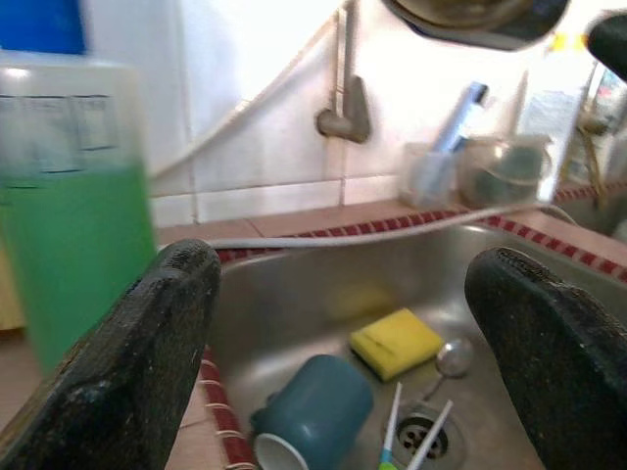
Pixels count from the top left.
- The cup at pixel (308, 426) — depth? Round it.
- 31 cm.
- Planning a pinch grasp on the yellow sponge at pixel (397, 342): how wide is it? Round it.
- 7 cm.
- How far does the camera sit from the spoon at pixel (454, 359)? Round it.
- 47 cm.
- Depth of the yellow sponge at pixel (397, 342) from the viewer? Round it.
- 47 cm.
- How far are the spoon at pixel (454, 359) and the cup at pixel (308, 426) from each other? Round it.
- 24 cm.
